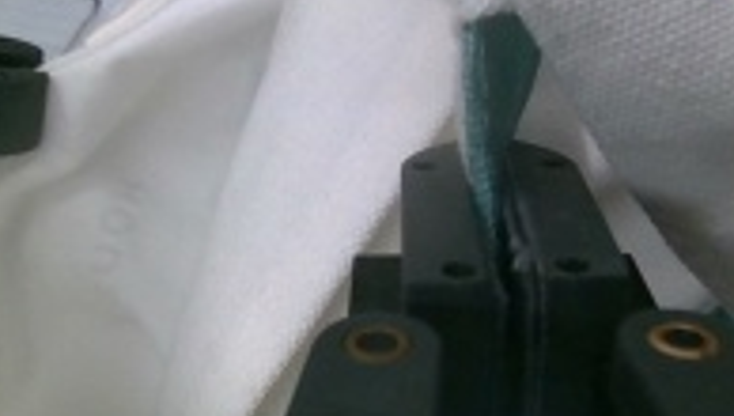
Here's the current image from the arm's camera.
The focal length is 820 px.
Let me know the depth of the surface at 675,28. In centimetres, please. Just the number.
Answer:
7.9
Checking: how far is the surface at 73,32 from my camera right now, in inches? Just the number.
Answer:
19.1
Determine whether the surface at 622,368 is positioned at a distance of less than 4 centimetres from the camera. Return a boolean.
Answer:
False
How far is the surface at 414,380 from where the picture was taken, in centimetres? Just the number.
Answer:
6.7
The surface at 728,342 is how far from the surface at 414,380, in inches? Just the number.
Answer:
1.1
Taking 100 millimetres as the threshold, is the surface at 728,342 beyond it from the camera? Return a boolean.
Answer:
False
